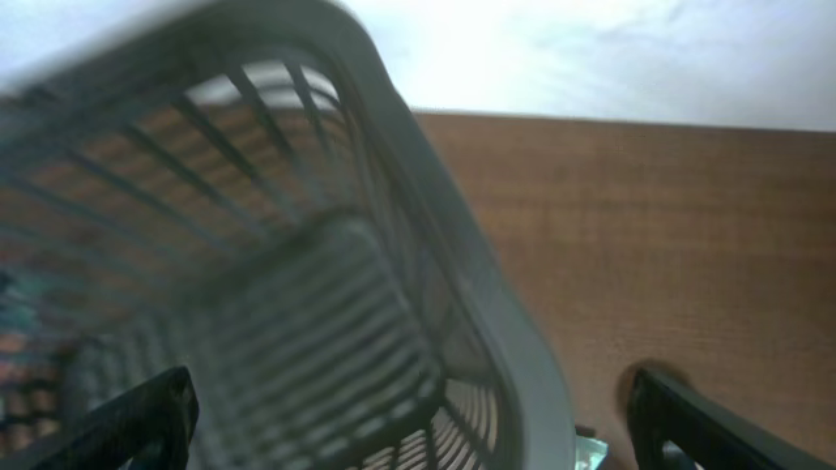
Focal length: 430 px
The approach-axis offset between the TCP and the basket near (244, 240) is 13.3 in.
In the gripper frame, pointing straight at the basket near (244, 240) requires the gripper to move down.
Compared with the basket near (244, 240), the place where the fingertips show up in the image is lower.
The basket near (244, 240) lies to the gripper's left.
